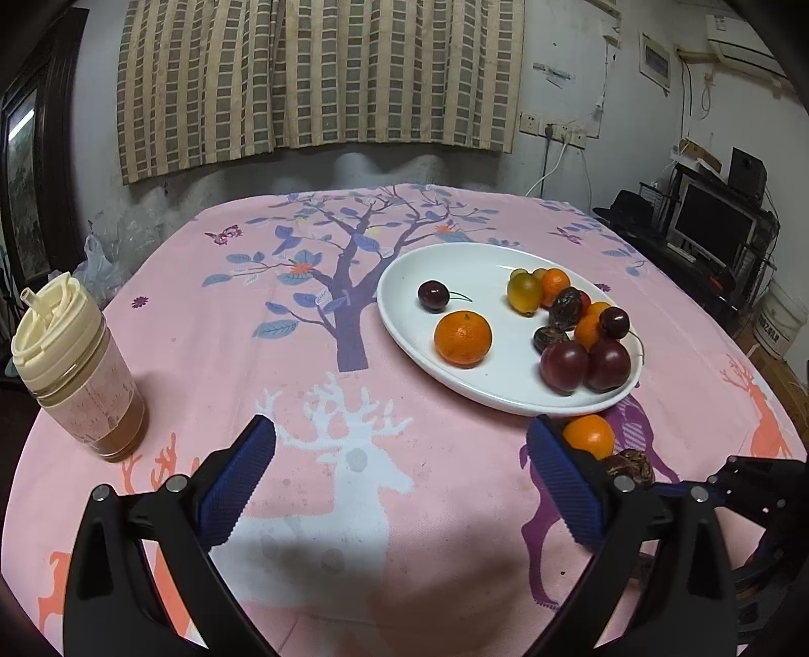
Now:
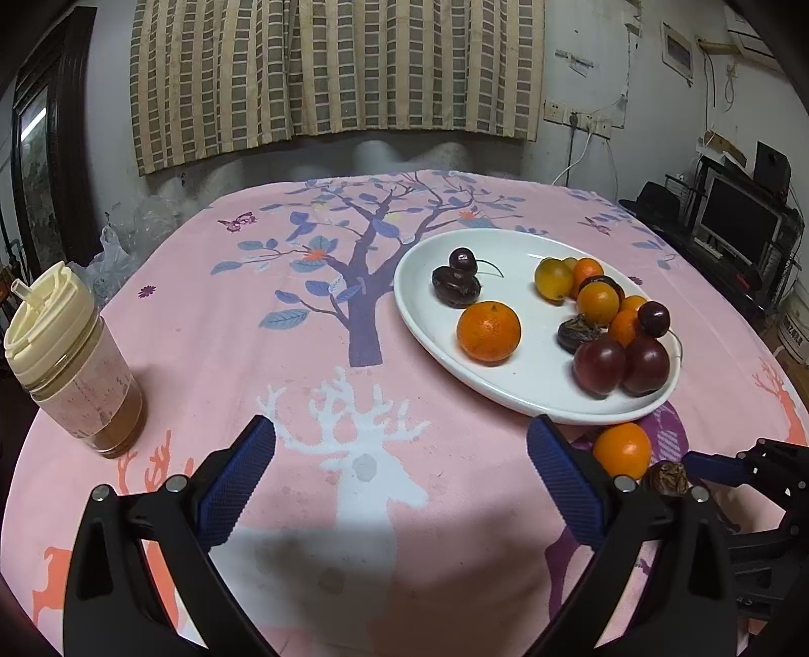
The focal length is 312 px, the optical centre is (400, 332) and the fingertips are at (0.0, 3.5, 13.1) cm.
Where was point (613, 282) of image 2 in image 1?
[578, 291]
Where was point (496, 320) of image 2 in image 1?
[469, 327]
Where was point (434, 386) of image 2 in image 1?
[414, 387]
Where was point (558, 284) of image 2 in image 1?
[528, 295]
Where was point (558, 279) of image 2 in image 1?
[528, 290]
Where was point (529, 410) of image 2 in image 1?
[502, 405]
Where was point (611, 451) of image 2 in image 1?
[577, 440]
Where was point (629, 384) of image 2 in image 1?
[593, 382]
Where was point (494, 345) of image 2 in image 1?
[468, 349]
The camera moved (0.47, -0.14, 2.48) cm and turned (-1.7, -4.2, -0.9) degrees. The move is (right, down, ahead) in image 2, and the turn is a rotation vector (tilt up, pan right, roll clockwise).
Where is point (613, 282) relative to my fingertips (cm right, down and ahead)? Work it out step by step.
In image 1: (578, 291)
Lens distortion: too large to triangulate
Depth by eye ~ 22.7 cm
Right of the camera ~ 18.9 cm
Down from the camera ~ -4.4 cm
Offset = (right, down, depth) - fingertips = (18.9, -4.4, 22.7) - (0.0, 3.5, 13.1) = (18.9, -7.9, 9.6) cm
Between the fingers? no
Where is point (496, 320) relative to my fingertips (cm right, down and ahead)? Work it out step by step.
In image 1: (469, 327)
Lens distortion: small
With the camera's turn undone = (469, 327) rotated by (1.7, 4.2, 0.9) degrees = (494, 319)
Disparity in x = 494 - 496 = -2 px, too small to triangulate
Depth by eye ~ 19.4 cm
Right of the camera ~ 6.2 cm
Down from the camera ~ -0.8 cm
Offset = (right, down, depth) - fingertips = (6.2, -0.8, 19.4) - (0.0, 3.5, 13.1) = (6.2, -4.3, 6.3) cm
Between the fingers? no
